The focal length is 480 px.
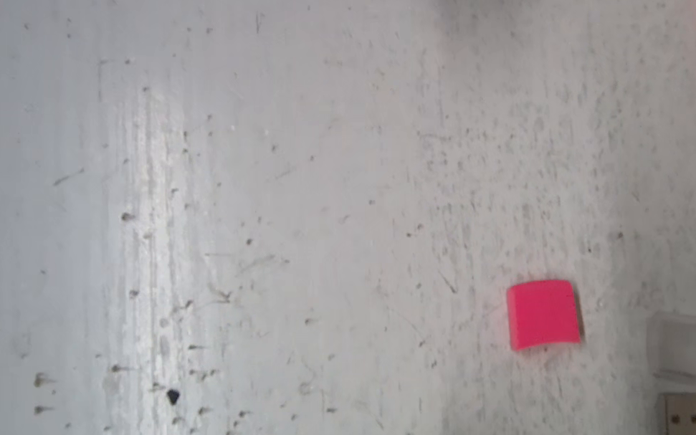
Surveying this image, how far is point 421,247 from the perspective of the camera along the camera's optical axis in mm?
138

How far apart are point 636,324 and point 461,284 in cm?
5.4

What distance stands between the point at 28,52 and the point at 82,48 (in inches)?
0.53

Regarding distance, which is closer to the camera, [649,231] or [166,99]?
[649,231]

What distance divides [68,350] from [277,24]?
0.099m

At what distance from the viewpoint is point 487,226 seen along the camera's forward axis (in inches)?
5.37

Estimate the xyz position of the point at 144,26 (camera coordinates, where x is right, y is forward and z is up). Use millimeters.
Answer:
(-53, 160, 49)

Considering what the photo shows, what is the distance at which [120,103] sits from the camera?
0.156 meters

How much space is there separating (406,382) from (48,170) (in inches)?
4.25

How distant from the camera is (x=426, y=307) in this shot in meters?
0.134

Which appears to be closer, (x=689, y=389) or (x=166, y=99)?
(x=689, y=389)

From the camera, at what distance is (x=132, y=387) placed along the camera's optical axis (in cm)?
14.0

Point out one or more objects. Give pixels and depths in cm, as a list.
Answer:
- table (14, 125): 15.7 cm
- pink cap (542, 313): 12.2 cm

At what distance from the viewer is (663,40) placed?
0.464ft

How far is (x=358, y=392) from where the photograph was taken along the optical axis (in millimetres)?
132

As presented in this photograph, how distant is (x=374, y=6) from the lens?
6.06 inches

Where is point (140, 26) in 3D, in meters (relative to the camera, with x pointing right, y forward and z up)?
(-0.054, 0.160, 0.049)
